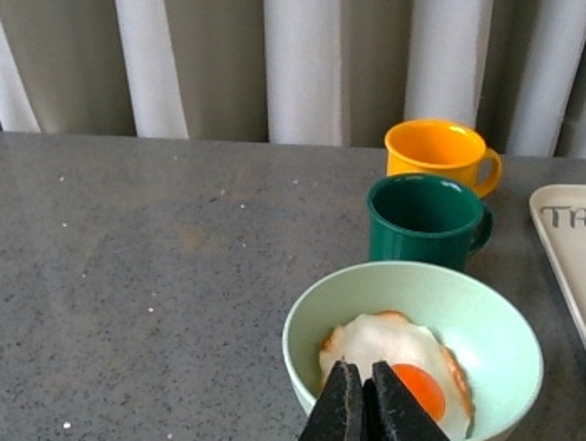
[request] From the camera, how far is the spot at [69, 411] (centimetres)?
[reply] 36.7 cm from the camera.
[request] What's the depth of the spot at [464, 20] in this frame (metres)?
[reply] About 0.550 m from the camera.
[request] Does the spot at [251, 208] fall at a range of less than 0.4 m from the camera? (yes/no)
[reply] No
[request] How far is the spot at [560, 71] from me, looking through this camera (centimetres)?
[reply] 57.9 cm or so.
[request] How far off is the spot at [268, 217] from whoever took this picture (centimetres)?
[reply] I'd estimate 53.6 cm.
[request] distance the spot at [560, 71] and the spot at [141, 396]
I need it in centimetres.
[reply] approx 44.0 cm
